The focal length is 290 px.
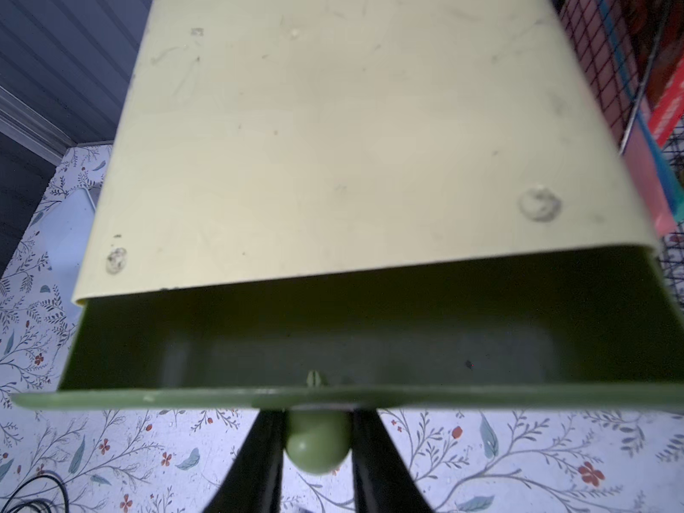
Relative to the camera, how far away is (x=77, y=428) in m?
0.322

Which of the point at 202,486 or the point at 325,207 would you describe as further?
the point at 202,486

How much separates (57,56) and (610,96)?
60.1 centimetres

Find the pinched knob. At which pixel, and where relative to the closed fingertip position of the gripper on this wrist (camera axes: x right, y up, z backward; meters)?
(316,444), offset (-0.001, -0.001, 0.013)

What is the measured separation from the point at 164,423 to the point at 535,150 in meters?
0.390

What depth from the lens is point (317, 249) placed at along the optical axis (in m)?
0.090

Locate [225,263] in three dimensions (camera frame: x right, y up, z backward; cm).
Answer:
(-4.0, -0.2, -9.5)

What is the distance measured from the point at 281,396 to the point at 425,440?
235 mm

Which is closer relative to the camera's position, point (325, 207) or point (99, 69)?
point (325, 207)

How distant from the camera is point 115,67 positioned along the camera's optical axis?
366 millimetres

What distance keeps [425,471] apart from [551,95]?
10.68 inches

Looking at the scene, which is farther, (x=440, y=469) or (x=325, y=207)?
(x=440, y=469)

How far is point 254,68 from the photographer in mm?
122

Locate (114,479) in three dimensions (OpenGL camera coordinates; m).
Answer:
(-0.245, -0.223, -0.295)

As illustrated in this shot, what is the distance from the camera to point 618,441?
9.52 inches

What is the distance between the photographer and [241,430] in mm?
291

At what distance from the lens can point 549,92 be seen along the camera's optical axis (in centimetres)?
9.3

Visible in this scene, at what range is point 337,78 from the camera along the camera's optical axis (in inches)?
4.37
